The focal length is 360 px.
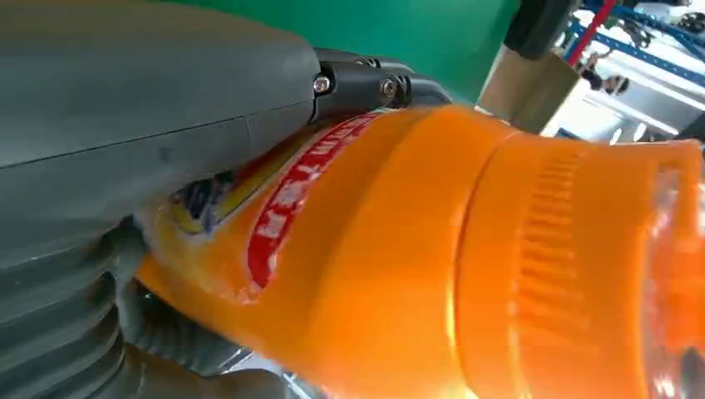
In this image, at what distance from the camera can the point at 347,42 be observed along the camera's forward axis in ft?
1.140
